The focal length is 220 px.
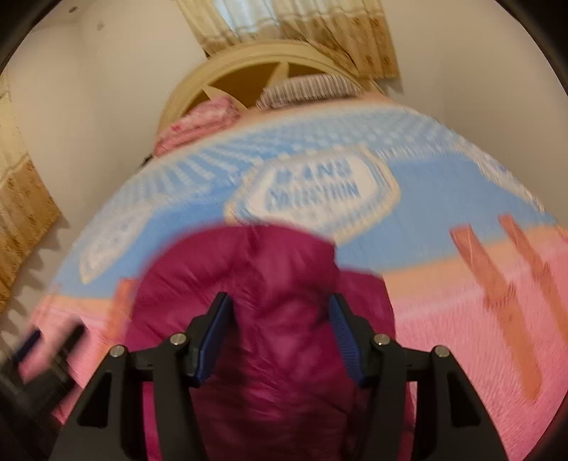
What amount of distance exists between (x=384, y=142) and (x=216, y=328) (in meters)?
0.601

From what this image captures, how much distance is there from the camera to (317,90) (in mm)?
1057

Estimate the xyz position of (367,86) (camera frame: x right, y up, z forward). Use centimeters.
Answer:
(66.2, 116.0, 120.6)

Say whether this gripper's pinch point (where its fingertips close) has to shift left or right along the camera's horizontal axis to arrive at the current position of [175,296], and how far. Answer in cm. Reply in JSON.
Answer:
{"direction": "left", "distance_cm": 6.3}

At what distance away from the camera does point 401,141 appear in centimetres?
48.4

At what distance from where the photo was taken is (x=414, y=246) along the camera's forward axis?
0.829 ft

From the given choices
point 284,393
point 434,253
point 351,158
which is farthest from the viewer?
point 351,158

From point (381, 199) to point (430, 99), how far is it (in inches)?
69.35

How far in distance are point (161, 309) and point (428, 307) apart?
0.817ft

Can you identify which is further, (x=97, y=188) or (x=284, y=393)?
(x=97, y=188)

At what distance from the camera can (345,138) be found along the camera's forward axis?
56.5cm

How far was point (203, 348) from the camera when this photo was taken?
0.224 feet

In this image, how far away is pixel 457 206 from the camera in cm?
27.3

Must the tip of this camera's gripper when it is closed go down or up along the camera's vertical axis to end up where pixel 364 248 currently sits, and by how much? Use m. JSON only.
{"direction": "up", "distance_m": 0.028}

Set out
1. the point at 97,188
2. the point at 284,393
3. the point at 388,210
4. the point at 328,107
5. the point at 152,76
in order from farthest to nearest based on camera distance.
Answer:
the point at 97,188, the point at 152,76, the point at 328,107, the point at 388,210, the point at 284,393

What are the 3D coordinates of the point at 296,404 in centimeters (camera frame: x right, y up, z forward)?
(0.9, -8.0, 8.6)

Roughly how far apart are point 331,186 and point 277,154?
10.12 inches

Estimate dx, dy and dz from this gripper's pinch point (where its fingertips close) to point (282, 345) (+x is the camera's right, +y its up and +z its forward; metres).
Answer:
(0.001, -0.015, -0.030)

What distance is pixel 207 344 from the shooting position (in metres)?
0.071

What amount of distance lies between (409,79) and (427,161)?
1.494 metres

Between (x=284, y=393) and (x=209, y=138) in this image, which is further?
(x=209, y=138)

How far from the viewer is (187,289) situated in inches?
4.69

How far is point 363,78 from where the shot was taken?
3.838 ft

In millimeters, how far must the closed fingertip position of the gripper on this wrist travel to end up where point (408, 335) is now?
150

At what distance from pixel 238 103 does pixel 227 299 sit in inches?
67.82

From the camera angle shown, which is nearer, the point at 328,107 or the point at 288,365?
the point at 288,365

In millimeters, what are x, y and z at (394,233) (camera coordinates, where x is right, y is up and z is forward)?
(165, 13, 278)
